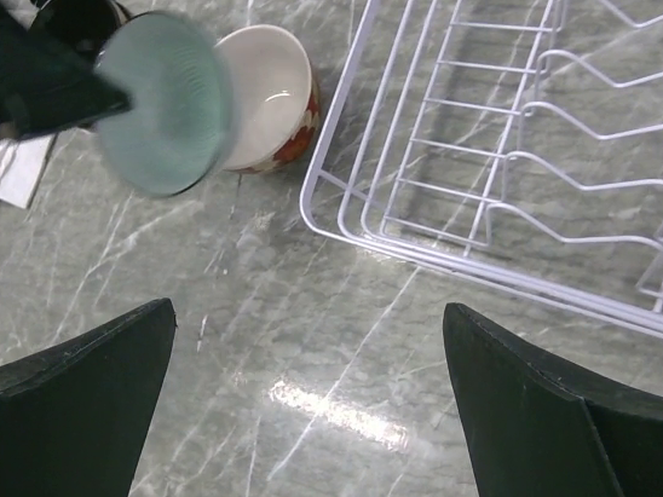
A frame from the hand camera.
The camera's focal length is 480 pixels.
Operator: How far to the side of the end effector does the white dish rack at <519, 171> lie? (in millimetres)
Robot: 141 right
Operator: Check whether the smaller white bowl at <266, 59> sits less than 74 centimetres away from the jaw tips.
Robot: yep
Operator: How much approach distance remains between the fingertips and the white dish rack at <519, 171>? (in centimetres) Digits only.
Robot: 17.5
